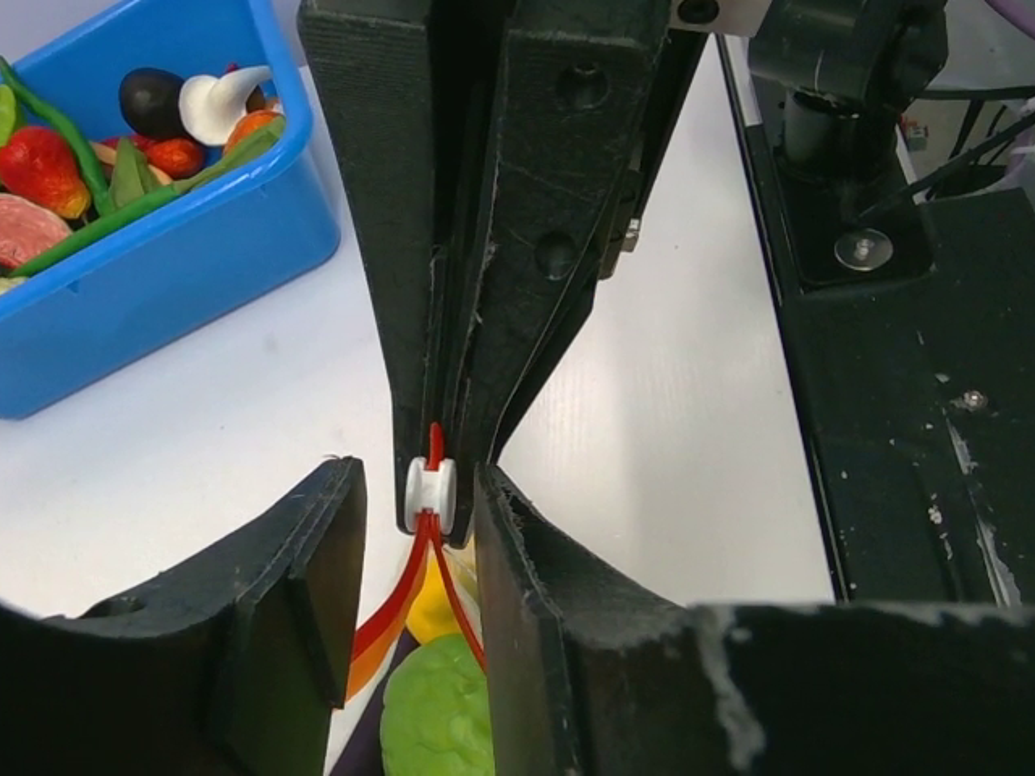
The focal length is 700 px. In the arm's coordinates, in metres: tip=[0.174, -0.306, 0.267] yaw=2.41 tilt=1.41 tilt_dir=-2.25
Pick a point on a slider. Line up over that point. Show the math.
Slider: at (430, 490)
Going straight down, the gripper lands at: (434, 493)
Error right in the image ≈ -0.001 m
Error up in the image ≈ 0.001 m
Image right, in the arm's axes = (cos(yaw), sin(yaw)) = (cos(2.41), sin(2.41)) = (-0.744, 0.668)
Image up, in the arm's axes = (-sin(yaw), cos(yaw)) = (-0.668, -0.744)
Move = error right * image right + error up * image up = -0.001 * (-0.744, 0.668) + 0.001 * (-0.668, -0.744) = (0.000, -0.001) m
Target = tip + move = (0.174, -0.306) + (0.000, -0.001) = (0.174, -0.307) m
Length of the move = sqrt(0.000^2 + (-0.001)^2) = 0.001 m
Lined up to begin with (within 0.02 m)? 0.001 < 0.02, so yes
